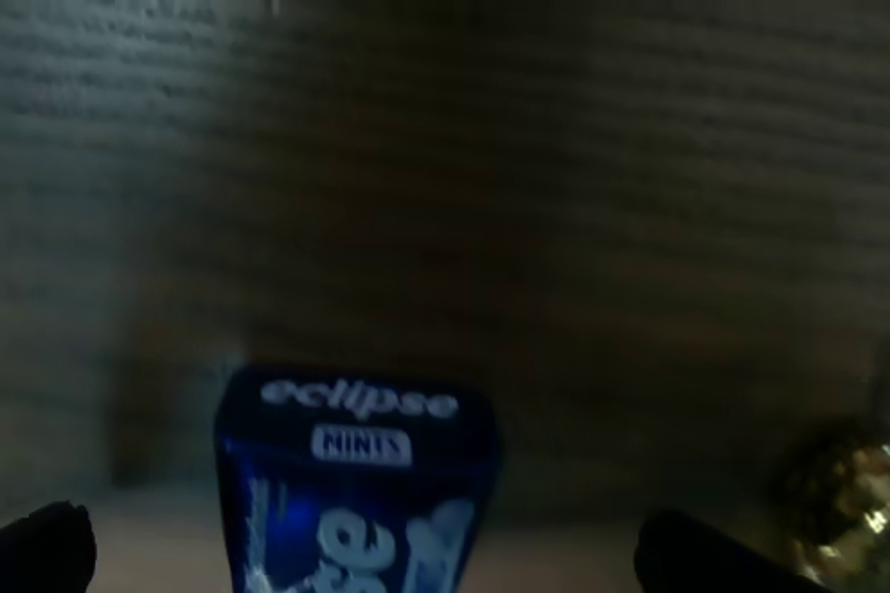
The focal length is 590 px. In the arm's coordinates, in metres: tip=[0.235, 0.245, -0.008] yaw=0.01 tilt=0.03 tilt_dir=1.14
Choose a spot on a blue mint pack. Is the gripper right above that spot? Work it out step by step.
Blue mint pack: at (353, 495)
Spot straight below the gripper: (372, 509)
Offset right in the picture ≈ -0.003 m
Offset up in the picture ≈ 0.020 m
Picture right, in the arm's axes = (cos(yaw), sin(yaw)) = (cos(0.01), sin(0.01)) = (1.000, 0.010)
Picture up, in the arm's axes = (-sin(yaw), cos(yaw)) = (-0.010, 1.000)
Move = offset right × picture right + offset up × picture up = -0.003 × (1.000, 0.010) + 0.020 × (-0.010, 1.000) = (-0.003, 0.020) m
Target = tip + move = (0.235, 0.245) + (-0.003, 0.020) = (0.232, 0.265) m
Distance to move = √((-0.003)² + 0.020²) = 0.02022 m
Lined up (within 0.02 m)? 0.02022 ≥ 0.02, so no
